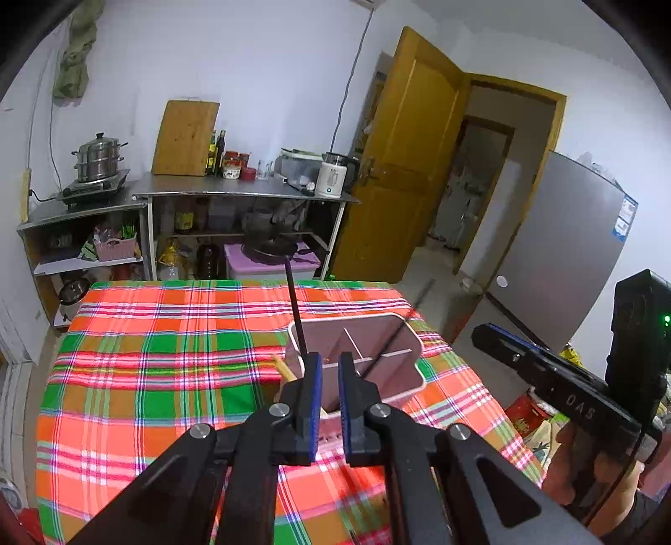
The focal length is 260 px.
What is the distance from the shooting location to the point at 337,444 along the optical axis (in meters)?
0.29

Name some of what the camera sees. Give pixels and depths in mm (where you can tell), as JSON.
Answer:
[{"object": "wooden door", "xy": [407, 168], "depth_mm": 1579}, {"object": "steamer pot", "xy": [99, 157]}, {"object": "grey fridge", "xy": [562, 252]}, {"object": "pink divided utensil holder", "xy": [352, 316]}]

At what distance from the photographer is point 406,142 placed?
1441 millimetres

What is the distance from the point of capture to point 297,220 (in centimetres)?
164.2

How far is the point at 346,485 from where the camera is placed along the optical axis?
247 millimetres

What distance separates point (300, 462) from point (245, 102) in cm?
166.1

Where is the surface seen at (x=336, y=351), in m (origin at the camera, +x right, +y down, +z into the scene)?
(0.005, 0.070, 0.305)

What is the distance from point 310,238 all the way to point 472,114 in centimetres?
273.7

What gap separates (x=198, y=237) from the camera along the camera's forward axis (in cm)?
141.1

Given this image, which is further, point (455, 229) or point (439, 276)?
point (455, 229)

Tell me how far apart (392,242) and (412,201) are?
357 mm

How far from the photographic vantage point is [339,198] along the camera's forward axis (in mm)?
1334

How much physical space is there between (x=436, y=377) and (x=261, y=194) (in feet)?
3.46

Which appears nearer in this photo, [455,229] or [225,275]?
[225,275]

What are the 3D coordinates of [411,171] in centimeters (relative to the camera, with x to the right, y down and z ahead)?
(55.3, -85.7, 161.5)

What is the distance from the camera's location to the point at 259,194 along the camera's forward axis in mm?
1106

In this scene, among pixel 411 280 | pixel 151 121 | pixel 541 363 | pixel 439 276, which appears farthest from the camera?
pixel 439 276

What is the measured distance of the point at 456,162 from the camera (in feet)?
9.91
